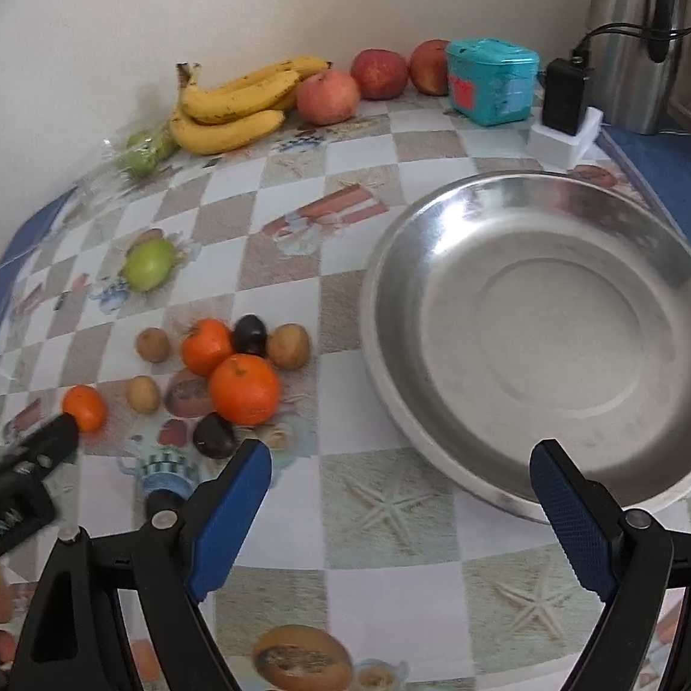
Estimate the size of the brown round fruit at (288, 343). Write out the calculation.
Actual span: about 2.6 cm
Edges: (288, 324), (288, 369)
Span in the image = 369 - 324 = 45 px
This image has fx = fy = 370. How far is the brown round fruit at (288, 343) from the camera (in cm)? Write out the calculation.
Distance = focal length * actual span / span in the image = 370 * 2.6 / 45 = 21.4 cm
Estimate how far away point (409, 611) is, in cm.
14.0
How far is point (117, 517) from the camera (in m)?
0.170
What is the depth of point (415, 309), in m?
0.219
